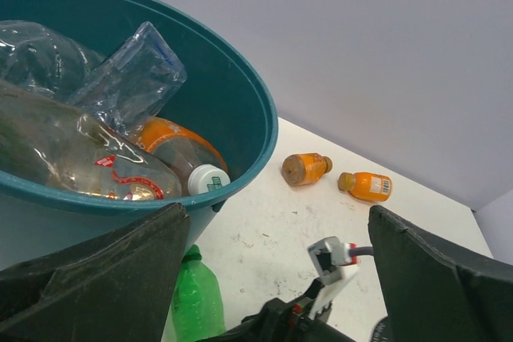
sideways offset of the green bottle at <197, 306> from fingertips: left by 10 cm
fingertips → the teal bin at <42, 219>: 13 cm
